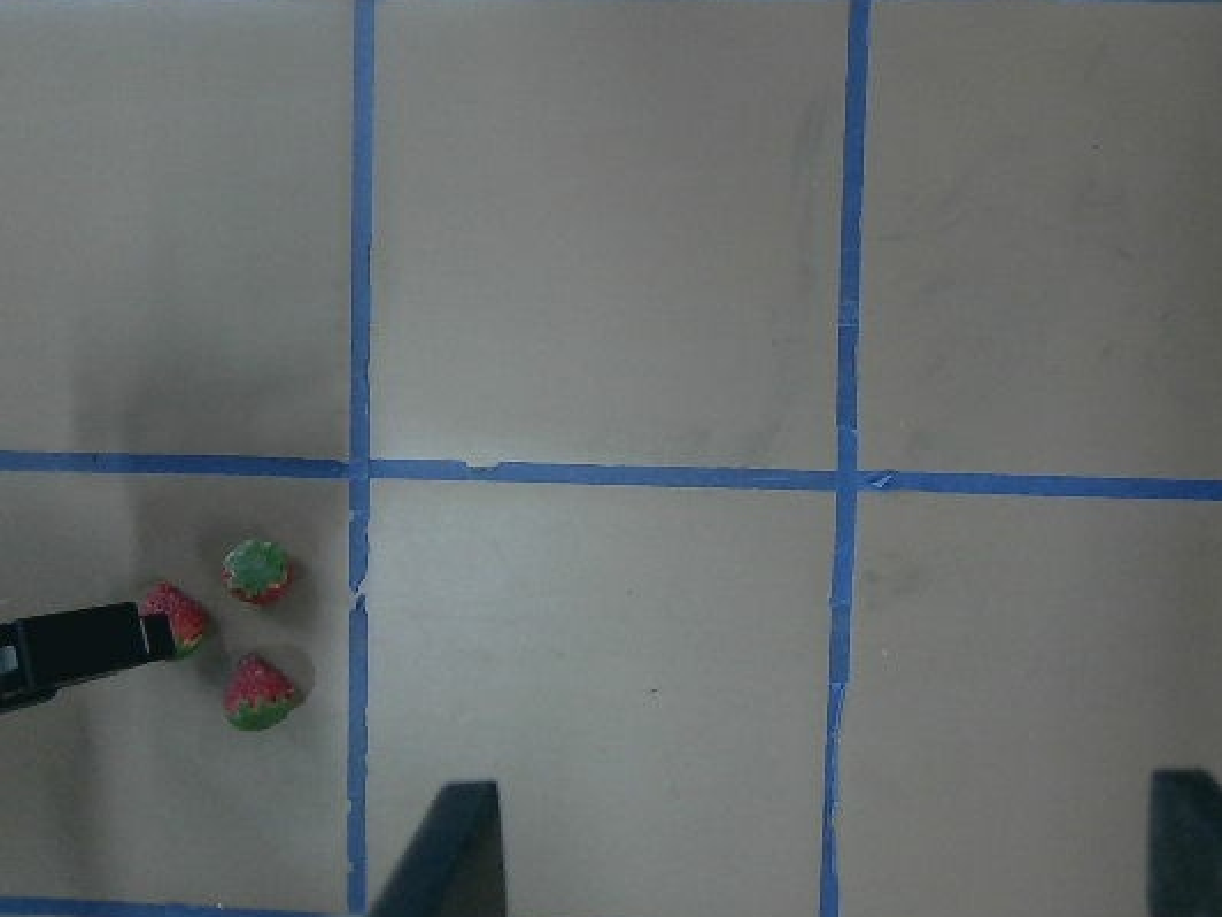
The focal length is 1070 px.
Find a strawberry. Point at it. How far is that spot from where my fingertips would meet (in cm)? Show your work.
Where the fingertips would meet: at (819, 801), depth ≈ 16.0 cm
Strawberry: at (263, 695), depth ≈ 52.2 cm
Forward = object depth - fingertip depth = 52.2 - 16.0 = 36.2 cm
Right of the fingertips ≈ -24.5 cm
Down from the fingertips ≈ 7.8 cm
Straight-line distance = sqrt(forward^2 + right^2 + down^2) = sqrt(36.2^2 + (-24.5)^2 + 7.8^2) = 44.4 cm
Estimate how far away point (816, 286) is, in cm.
52.3
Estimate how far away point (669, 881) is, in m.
0.544
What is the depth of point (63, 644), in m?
0.422
